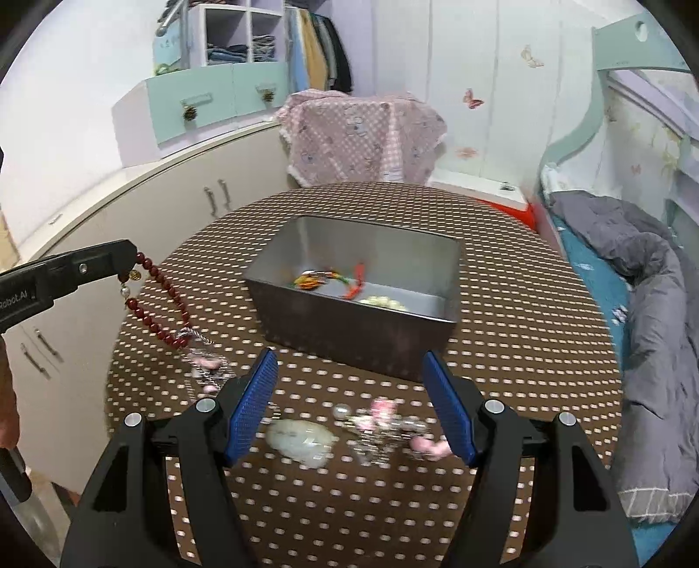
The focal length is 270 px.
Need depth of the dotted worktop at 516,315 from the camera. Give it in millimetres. Roughly 224 millimetres.
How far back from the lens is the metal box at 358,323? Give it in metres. Roughly 0.160 metres.
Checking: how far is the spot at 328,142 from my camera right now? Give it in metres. Roughly 1.003 metres.
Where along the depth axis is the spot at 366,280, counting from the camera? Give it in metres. Roughly 0.260 metres.
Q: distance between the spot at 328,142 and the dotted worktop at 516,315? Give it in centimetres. Roughly 102.3 centimetres.
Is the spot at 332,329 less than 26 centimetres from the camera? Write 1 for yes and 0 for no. 1
